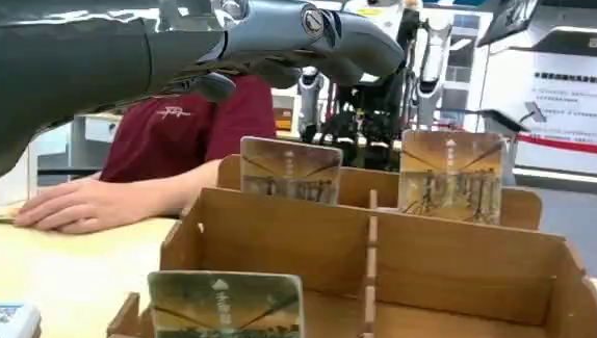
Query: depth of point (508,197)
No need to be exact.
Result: 25 centimeters
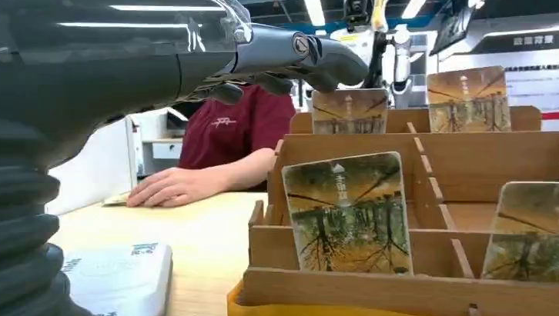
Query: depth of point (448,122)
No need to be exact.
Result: 24 centimeters
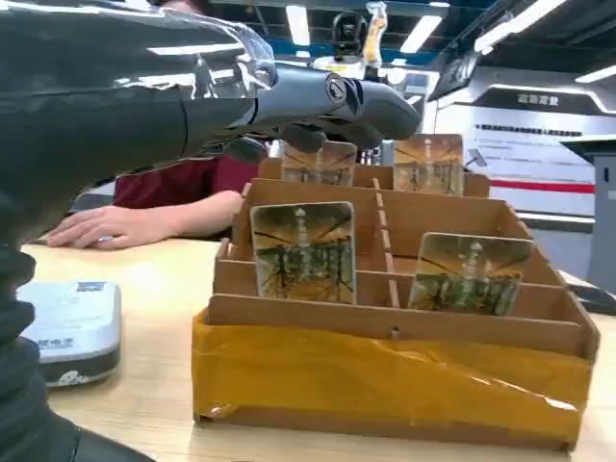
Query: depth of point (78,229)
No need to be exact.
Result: 56 centimeters
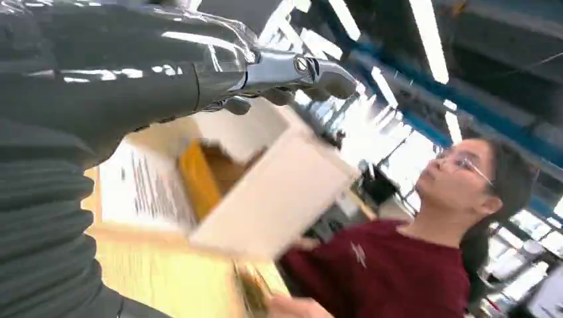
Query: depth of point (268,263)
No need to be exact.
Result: 54 centimeters
